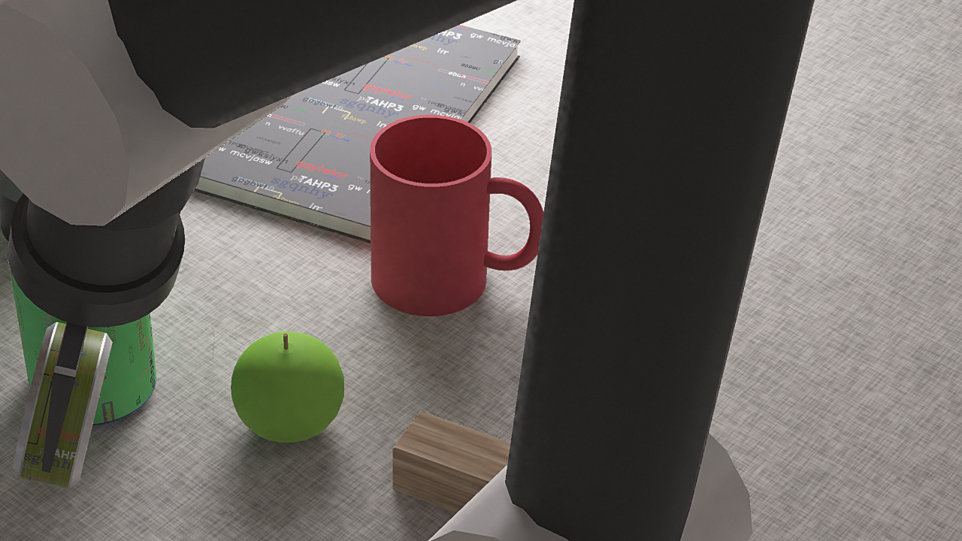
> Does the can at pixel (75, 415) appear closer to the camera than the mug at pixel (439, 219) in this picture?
Yes.
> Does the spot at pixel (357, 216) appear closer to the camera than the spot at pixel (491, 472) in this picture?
No.
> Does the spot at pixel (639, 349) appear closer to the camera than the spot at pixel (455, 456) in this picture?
Yes.
